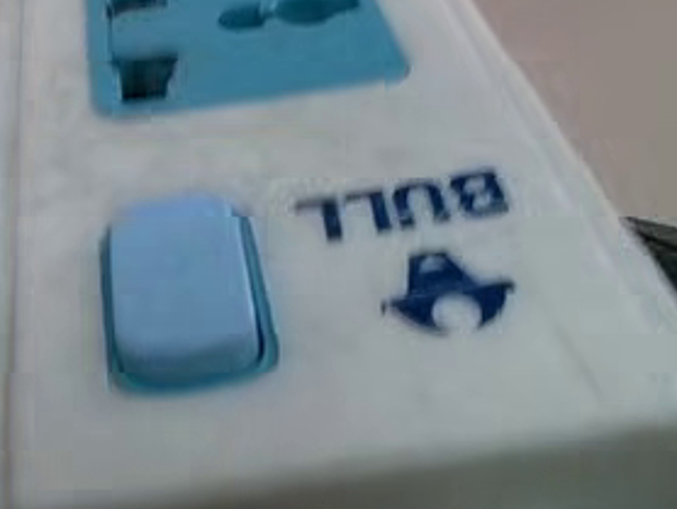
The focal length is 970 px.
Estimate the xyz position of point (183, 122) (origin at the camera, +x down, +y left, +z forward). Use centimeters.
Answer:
(-1.3, 1.5, 9.2)

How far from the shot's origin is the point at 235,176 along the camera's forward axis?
87 millimetres

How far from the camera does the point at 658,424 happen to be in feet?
0.229

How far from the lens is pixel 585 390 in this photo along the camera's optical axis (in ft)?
0.233

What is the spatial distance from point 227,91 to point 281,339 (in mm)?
32

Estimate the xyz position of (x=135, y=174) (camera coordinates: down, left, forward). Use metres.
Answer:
(-0.007, 0.019, 0.086)

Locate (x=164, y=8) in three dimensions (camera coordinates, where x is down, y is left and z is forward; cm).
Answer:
(-2.8, 2.0, 10.6)

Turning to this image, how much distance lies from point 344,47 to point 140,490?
54 mm

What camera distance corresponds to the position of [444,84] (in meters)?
0.096

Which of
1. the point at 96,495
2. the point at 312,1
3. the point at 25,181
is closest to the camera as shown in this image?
the point at 96,495

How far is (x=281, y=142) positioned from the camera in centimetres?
9.0

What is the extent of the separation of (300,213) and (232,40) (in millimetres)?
28

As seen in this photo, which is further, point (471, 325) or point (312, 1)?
point (312, 1)

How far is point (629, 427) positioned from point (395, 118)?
0.036 metres

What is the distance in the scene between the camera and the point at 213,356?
0.071 m

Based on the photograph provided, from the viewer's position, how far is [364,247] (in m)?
0.081

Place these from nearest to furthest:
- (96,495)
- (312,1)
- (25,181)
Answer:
1. (96,495)
2. (25,181)
3. (312,1)

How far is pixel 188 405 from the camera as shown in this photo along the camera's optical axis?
70 mm

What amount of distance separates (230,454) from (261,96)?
41mm

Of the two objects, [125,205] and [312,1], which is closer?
[125,205]

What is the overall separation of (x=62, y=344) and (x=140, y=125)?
0.092 ft

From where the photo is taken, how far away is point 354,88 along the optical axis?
96 mm

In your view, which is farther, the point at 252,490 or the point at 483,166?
the point at 483,166
